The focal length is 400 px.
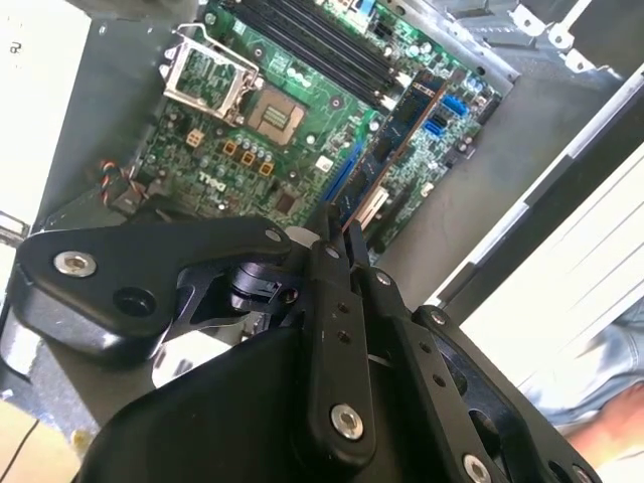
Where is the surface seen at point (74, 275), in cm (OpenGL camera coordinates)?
(-4.2, -0.6, -6.8)

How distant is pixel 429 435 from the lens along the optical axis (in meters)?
0.067

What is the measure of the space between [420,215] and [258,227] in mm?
290

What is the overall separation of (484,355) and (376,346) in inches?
1.21

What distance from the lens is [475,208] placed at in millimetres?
303

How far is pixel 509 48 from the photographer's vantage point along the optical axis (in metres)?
0.274

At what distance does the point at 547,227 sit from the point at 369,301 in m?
0.160

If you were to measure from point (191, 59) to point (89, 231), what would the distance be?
29.4cm

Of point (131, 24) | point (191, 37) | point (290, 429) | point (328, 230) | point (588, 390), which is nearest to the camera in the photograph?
point (290, 429)

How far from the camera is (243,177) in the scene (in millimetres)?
373

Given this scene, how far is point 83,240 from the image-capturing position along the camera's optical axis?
75 mm

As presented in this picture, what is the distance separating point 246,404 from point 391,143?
10.8 centimetres

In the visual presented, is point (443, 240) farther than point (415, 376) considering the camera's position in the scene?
Yes

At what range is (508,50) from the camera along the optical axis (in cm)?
28.3

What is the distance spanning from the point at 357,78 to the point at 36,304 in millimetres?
309

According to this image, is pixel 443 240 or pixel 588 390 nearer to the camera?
pixel 443 240

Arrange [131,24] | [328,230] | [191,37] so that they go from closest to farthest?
[328,230]
[131,24]
[191,37]

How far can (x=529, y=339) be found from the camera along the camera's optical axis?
48.8 cm

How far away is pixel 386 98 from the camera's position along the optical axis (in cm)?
32.3

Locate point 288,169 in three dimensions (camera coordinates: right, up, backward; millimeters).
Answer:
(-30, 66, -369)

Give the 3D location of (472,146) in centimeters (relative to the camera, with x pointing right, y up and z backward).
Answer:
(13.3, 8.3, -34.9)

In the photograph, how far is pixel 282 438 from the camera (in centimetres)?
6.4

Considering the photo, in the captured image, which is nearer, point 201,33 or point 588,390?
point 201,33
